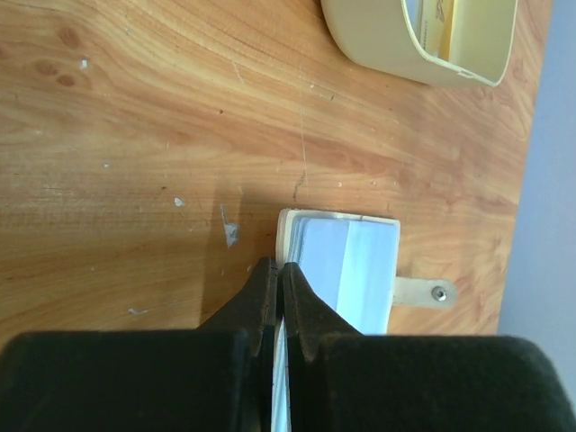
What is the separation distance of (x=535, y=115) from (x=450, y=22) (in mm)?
519

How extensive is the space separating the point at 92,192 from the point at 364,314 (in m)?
0.166

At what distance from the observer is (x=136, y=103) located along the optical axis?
121 millimetres

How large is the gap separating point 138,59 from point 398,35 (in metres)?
0.104

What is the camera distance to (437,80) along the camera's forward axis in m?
0.228

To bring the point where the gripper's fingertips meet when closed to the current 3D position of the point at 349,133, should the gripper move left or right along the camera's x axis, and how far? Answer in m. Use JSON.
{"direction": "right", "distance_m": 0.036}

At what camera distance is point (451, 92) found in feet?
1.077

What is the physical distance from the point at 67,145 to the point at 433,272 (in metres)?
0.327

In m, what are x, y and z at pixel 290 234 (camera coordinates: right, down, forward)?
(0.001, 0.007, 0.153)

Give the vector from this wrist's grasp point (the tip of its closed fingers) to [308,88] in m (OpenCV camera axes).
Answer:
(0.011, -0.080, 0.034)

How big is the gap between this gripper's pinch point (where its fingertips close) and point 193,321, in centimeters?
4.1

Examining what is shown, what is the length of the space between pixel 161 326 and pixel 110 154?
63mm

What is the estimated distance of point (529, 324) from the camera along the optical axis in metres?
0.696

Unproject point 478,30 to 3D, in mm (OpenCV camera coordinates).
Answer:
(143, -139, 291)

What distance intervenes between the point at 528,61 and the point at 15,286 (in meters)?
0.637

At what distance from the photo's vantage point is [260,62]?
158 millimetres

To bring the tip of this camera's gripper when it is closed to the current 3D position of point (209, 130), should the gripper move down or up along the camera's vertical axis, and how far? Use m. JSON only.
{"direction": "up", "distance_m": 0.051}

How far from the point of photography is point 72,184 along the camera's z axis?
110 mm

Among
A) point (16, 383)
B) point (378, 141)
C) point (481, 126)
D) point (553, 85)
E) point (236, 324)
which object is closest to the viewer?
point (16, 383)

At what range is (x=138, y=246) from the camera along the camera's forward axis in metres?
0.128

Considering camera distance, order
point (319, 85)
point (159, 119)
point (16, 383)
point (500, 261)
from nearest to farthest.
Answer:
point (16, 383), point (159, 119), point (319, 85), point (500, 261)

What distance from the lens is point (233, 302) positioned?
97 millimetres

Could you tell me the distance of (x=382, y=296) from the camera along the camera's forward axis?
240mm

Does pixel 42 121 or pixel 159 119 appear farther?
pixel 159 119

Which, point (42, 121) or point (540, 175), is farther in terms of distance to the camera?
point (540, 175)

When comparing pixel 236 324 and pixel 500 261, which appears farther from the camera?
pixel 500 261

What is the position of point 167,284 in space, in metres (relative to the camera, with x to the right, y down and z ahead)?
(-0.043, 0.025, 0.139)
